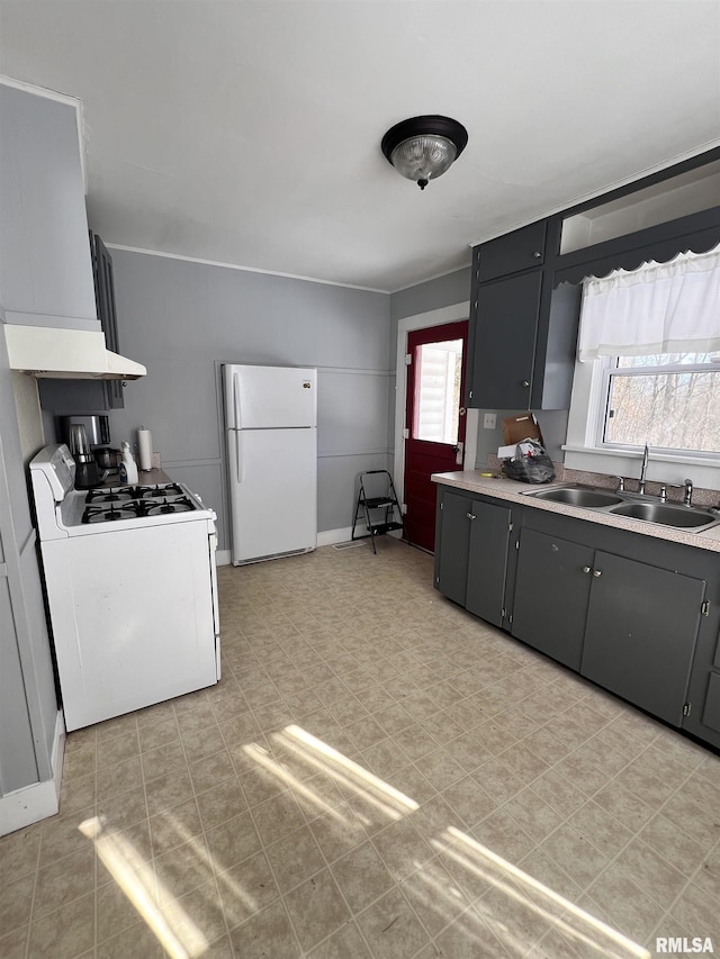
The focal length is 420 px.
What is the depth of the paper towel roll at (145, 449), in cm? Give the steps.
Edge pixels: (142, 426), (148, 471)
True span ≈ 34.4 cm
Span in pixels = √((148 − 142)² + (471 − 426)²) = 45 px
Distance = focal length × true span ÷ span in pixels = 420 × 34.4 ÷ 45 = 321.1 cm
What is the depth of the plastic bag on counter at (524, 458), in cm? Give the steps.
Edge pixels: (501, 467), (554, 467)
True span ≈ 34.1 cm
Span in pixels = 554 − 501 = 53 px
Distance = focal length × true span ÷ span in pixels = 420 × 34.1 ÷ 53 = 270.2 cm
